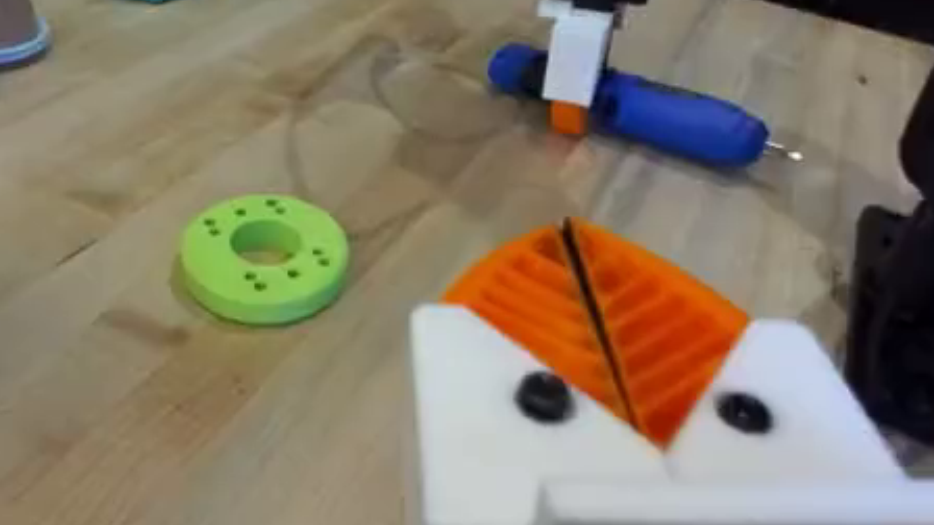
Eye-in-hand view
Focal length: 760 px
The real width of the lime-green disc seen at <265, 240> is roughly 8.6 cm.
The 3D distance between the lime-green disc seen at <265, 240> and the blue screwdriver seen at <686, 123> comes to 30.6 cm.
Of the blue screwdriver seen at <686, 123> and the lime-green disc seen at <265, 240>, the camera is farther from the blue screwdriver.
